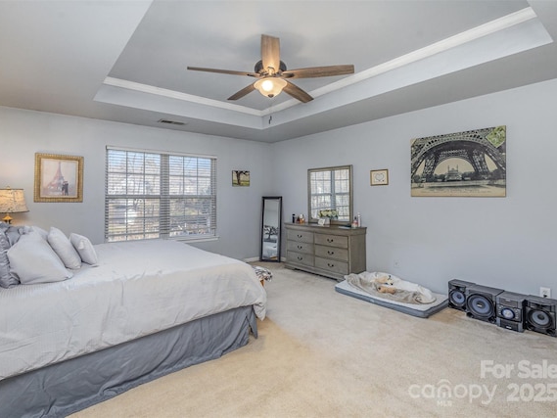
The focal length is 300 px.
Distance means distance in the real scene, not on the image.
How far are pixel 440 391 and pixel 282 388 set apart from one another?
104cm

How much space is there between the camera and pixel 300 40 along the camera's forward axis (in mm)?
2730

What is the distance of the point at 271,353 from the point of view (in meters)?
2.41

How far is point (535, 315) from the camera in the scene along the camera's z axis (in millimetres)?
2852

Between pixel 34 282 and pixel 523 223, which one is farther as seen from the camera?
pixel 523 223

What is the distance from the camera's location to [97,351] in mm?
1849

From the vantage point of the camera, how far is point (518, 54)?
2499 millimetres

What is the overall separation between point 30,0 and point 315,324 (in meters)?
3.31

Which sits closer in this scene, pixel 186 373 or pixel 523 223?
pixel 186 373

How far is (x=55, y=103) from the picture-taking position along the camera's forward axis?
3486 millimetres

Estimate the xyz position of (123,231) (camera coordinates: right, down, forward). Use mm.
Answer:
(-2427, 353, 4540)

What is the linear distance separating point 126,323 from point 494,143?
3986mm

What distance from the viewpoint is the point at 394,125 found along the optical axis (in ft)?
14.0

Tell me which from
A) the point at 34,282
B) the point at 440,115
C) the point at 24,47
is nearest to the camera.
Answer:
the point at 34,282

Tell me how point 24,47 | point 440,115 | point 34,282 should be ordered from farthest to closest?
point 440,115 → point 24,47 → point 34,282

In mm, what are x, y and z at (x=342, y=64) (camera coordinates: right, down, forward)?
(677, -1553, 3193)

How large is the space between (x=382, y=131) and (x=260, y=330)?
3265mm

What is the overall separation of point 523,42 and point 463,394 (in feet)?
8.83

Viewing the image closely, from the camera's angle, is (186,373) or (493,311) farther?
(493,311)

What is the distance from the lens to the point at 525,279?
10.5 ft

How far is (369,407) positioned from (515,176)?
290 centimetres

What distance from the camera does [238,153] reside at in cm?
577

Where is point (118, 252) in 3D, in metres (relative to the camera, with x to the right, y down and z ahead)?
(-1.68, 0.45, 3.04)
